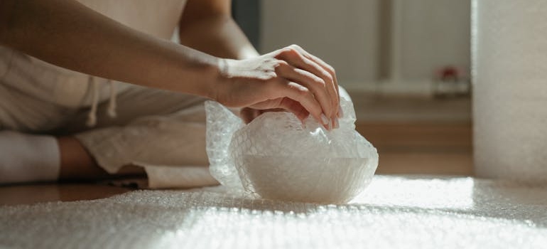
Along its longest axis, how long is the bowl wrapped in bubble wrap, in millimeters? Approx. 190 mm.
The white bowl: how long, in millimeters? Approx. 145 mm.
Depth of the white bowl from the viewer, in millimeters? Approx. 1132 mm.
